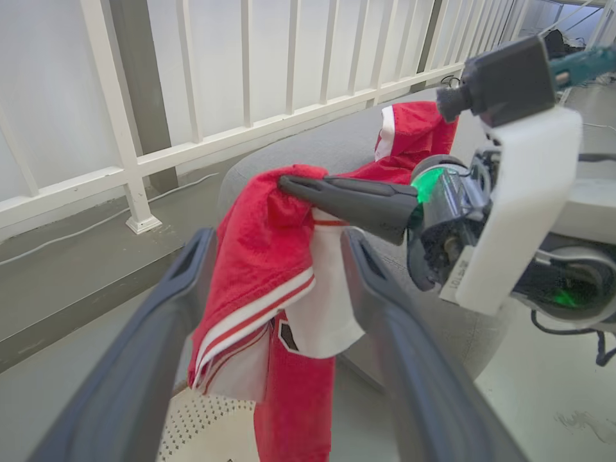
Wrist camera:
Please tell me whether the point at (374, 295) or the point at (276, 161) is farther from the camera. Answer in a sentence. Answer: Checking the point at (374, 295) against the point at (276, 161), the farther from the camera turns out to be the point at (276, 161).
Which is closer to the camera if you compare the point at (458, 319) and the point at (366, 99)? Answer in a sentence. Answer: Between the point at (458, 319) and the point at (366, 99), the one more in the foreground is the point at (458, 319).
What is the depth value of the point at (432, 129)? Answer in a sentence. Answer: The depth of the point at (432, 129) is 0.459 meters.
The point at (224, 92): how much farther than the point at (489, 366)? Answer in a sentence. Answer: The range offset of the point at (224, 92) beyond the point at (489, 366) is 0.369 meters.
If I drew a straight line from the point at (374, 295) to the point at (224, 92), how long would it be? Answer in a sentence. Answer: The actual distance between the point at (374, 295) and the point at (224, 92) is close to 1.169 meters.
